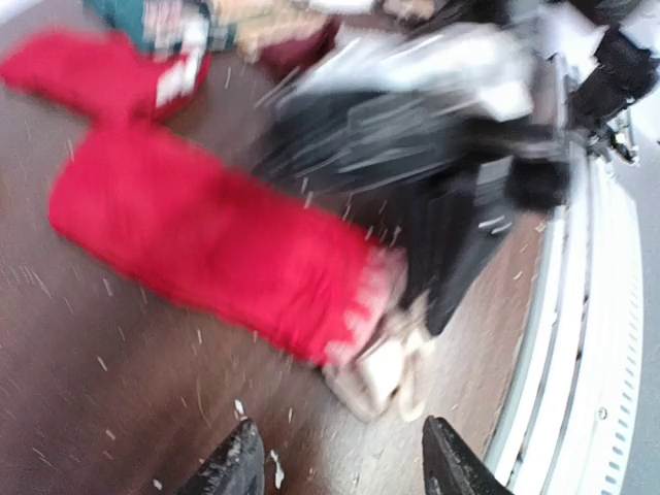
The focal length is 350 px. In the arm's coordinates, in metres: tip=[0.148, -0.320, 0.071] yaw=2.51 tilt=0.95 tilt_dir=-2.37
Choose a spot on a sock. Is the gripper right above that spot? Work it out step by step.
Sock: at (184, 224)
Where the gripper would land: (313, 432)
Offset right in the picture ≈ -0.070 m
Offset up in the picture ≈ 0.091 m
Picture right, in the arm's axes = (cos(yaw), sin(yaw)) = (cos(2.51), sin(2.51)) = (-0.807, 0.590)
Picture up, in the arm's axes = (-sin(yaw), cos(yaw)) = (-0.590, -0.807)
Move = offset right × picture right + offset up × picture up = -0.070 × (-0.807, 0.590) + 0.091 × (-0.590, -0.807) = (0.003, -0.115) m
New position = tip + move = (0.148, -0.320) + (0.003, -0.115) = (0.151, -0.435) m
Distance to move = √(0.003² + (-0.115)²) = 0.115 m
Lined up (within 0.02 m)? 0.115 ≥ 0.02, so no
